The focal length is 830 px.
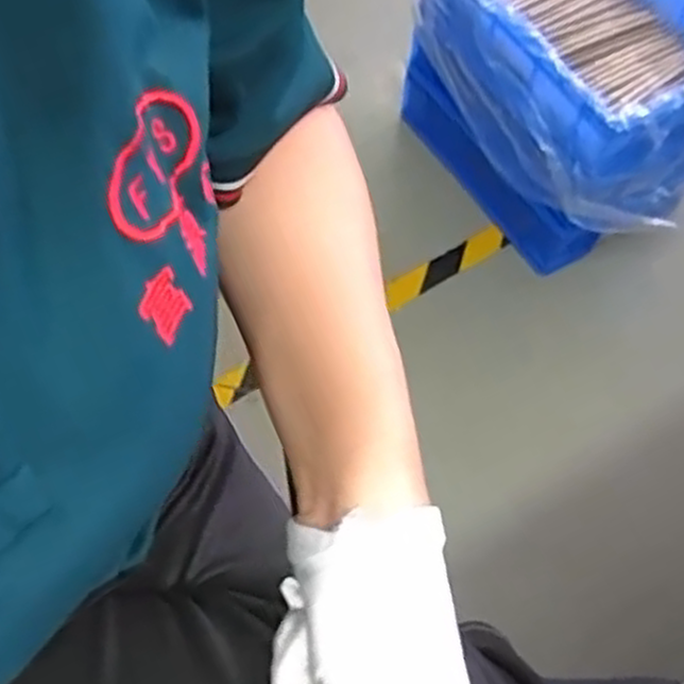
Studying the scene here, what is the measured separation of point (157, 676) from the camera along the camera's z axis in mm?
334

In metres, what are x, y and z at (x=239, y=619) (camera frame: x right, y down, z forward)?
(-0.044, 0.120, 0.350)

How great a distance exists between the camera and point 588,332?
5.263 feet

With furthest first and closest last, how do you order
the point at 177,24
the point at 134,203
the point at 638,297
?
the point at 638,297 > the point at 177,24 > the point at 134,203

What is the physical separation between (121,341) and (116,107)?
6.1 centimetres

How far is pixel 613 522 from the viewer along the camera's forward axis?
153.1cm

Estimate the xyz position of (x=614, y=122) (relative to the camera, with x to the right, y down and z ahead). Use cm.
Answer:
(32.0, -25.6, 100.9)

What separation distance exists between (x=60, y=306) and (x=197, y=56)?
90 millimetres

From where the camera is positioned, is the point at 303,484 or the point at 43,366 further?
the point at 303,484

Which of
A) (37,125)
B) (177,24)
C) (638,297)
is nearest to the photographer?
(37,125)

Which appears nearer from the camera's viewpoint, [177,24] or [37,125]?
[37,125]

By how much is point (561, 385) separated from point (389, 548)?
56.37 inches

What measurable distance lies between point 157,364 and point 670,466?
4.566 feet

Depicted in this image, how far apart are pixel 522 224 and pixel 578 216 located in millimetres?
157

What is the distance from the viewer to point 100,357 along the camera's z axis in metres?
0.23

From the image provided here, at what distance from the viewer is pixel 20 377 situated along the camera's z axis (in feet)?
0.70

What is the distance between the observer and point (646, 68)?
110.8 centimetres

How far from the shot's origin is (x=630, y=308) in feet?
5.08

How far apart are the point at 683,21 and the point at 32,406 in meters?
1.17

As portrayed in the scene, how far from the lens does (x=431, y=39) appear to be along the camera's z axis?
1.17 m

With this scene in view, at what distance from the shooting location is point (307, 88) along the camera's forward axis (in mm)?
344

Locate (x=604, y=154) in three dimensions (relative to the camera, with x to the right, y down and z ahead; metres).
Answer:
(0.321, -0.227, 1.046)
